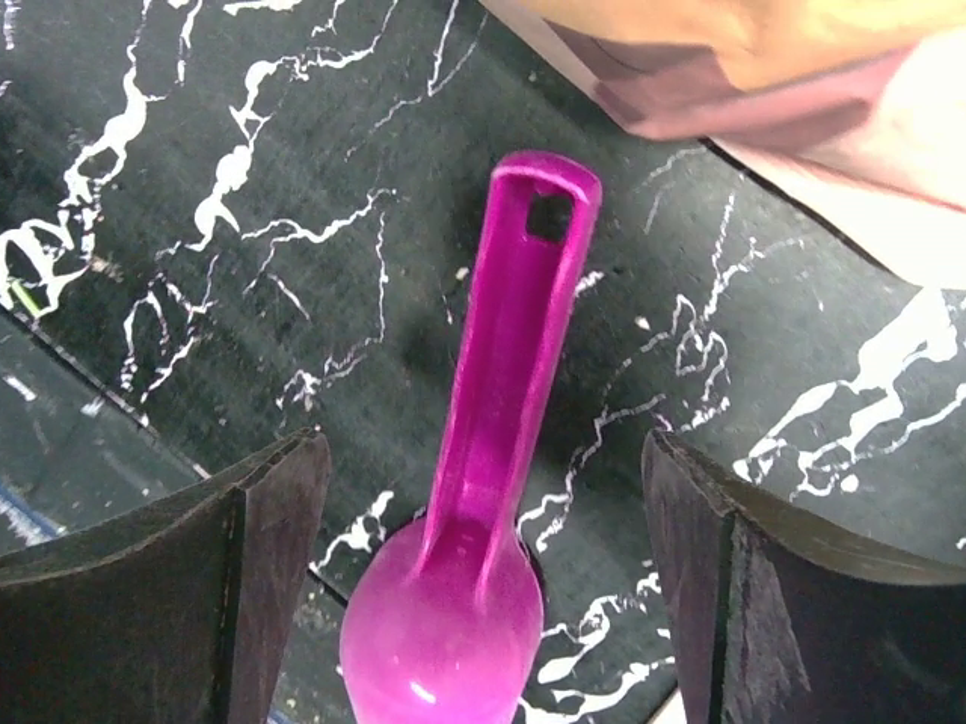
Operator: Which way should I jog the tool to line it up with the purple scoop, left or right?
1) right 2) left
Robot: 2
